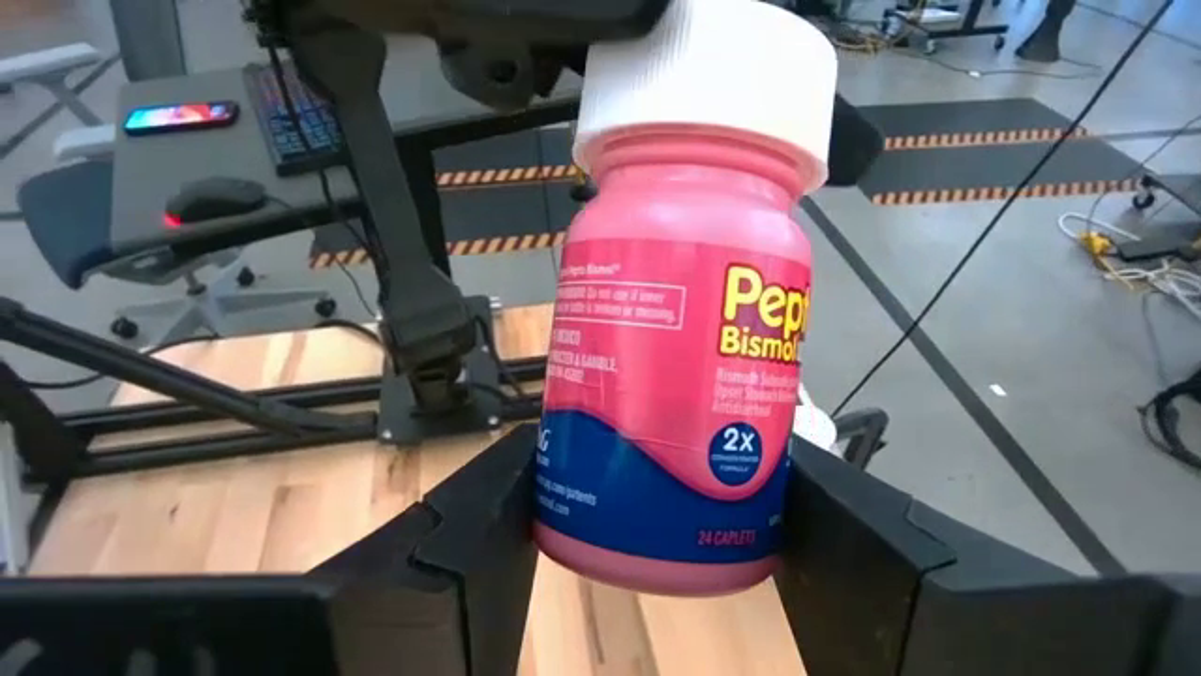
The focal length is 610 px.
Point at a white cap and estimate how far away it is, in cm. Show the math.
Position in the image: (732, 68)
Edge pixels: (585, 77), (832, 100)
Size in the image = √((832 - 585)² + (100 - 77)²) = 248 px
Physical size ≈ 3.6 cm
Depth = focal length · physical size / size in the image = 610 · 3.6 / 248 = 8.9 cm
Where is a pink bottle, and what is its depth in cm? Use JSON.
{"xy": [706, 109], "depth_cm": 8.0}
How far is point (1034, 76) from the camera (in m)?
3.830
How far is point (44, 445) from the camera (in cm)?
55.9
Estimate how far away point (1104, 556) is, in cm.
147.8
